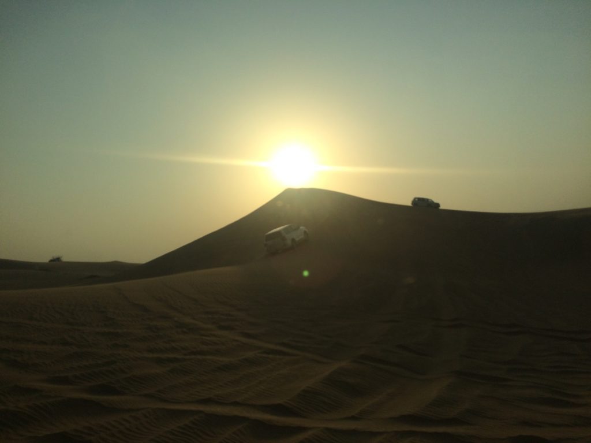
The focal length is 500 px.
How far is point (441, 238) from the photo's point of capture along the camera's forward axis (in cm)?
2995

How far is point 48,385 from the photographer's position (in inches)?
243

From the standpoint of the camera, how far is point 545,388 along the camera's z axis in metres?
7.29

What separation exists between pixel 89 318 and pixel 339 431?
689 cm

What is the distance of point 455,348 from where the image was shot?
31.8 feet

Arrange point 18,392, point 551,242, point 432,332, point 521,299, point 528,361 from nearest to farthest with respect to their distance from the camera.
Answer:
1. point 18,392
2. point 528,361
3. point 432,332
4. point 521,299
5. point 551,242

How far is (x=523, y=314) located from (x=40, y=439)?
1262 centimetres

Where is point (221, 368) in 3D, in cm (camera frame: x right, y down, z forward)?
(-111, 220, 742)

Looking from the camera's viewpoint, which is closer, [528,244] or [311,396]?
[311,396]

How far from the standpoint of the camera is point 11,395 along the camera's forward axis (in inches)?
225

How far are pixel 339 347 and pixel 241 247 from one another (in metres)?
24.6

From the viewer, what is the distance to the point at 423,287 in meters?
17.1

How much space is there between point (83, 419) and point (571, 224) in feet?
102

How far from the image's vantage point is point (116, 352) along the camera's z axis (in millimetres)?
7879

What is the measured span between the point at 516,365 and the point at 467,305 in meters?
5.89

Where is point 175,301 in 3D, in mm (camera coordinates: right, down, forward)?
(-3076, 2060, 12719)

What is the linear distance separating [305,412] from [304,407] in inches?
6.3

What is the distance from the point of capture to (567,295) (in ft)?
55.0

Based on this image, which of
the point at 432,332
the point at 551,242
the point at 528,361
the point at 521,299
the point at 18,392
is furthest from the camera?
the point at 551,242

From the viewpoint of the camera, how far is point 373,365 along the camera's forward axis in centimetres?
813

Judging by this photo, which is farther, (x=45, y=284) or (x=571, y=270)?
(x=45, y=284)

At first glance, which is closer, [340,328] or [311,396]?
[311,396]

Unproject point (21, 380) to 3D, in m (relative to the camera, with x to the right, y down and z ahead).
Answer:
(-3.45, 2.01, 6.23)
